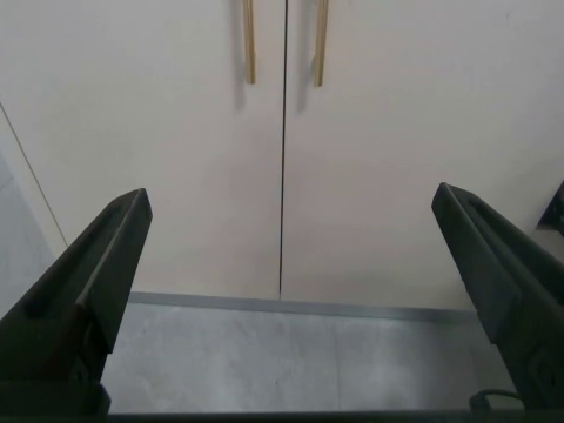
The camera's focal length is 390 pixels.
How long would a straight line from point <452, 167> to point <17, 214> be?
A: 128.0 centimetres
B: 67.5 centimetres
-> B
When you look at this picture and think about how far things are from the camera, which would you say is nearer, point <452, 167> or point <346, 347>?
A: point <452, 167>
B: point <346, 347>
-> A
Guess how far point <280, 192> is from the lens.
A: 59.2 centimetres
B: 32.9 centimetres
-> A
